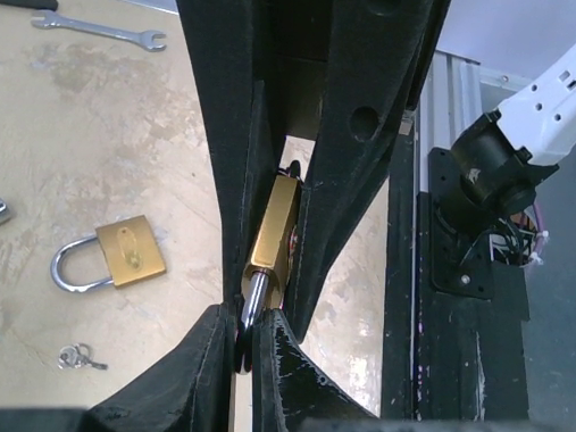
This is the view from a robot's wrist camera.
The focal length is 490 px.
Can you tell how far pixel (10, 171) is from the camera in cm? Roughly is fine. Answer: It's roughly 51 centimeters from the lens.
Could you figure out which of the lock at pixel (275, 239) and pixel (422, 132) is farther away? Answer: Pixel (422, 132) is more distant.
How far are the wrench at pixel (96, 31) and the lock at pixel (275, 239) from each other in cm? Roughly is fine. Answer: I'd say 60 centimeters.
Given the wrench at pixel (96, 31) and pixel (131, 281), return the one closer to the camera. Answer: Pixel (131, 281) is in front.
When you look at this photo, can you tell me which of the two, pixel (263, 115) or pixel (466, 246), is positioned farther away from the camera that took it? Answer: Pixel (466, 246) is more distant.
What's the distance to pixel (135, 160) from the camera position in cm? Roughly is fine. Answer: Roughly 55 centimeters.
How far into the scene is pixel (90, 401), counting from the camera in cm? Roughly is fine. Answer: Approximately 41 centimeters.
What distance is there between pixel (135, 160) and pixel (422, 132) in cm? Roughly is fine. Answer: Best guess: 37 centimeters.
